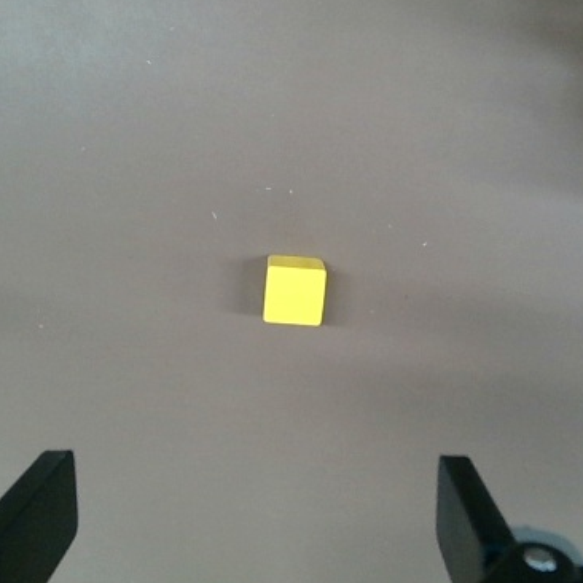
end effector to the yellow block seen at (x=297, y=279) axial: 0.355 metres
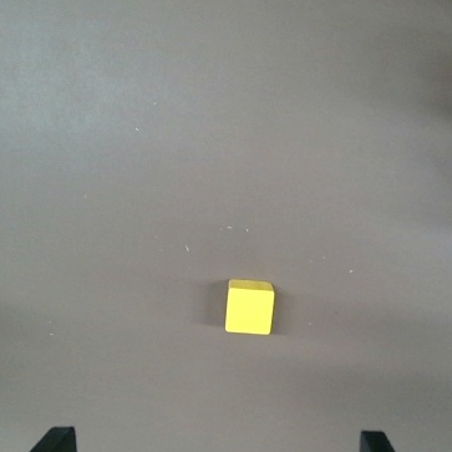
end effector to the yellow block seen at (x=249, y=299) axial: 0.357 metres
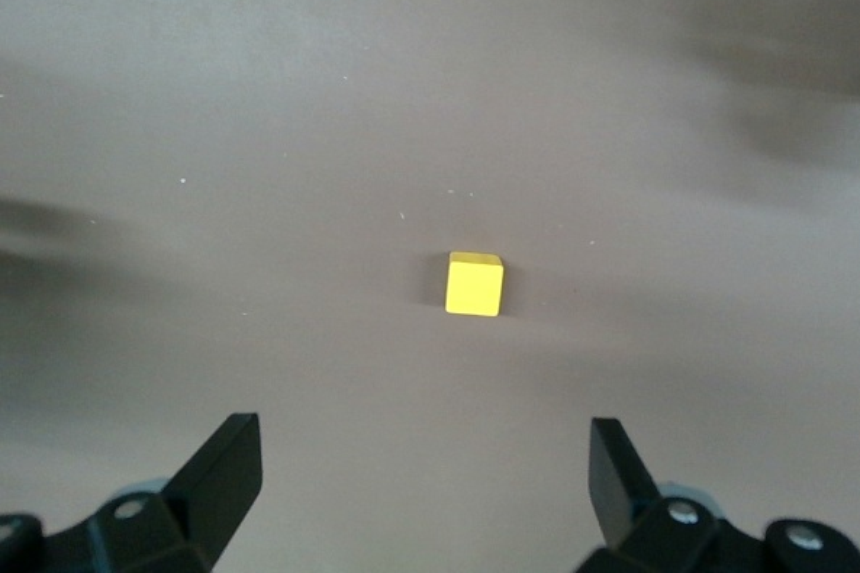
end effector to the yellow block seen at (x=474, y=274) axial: 0.357 metres
